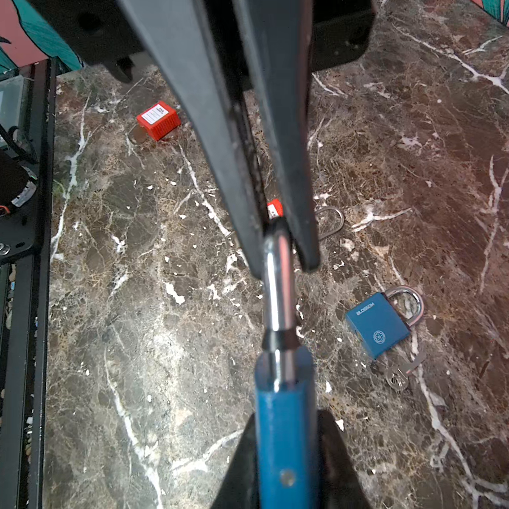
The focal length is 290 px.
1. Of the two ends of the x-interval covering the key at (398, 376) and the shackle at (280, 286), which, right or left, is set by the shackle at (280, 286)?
Left.
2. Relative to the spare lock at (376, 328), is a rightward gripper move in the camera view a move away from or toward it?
Toward.
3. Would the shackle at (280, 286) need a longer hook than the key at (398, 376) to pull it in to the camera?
No.
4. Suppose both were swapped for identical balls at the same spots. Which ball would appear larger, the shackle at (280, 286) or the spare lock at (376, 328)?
The shackle.
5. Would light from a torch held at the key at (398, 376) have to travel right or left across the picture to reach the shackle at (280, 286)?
Left.
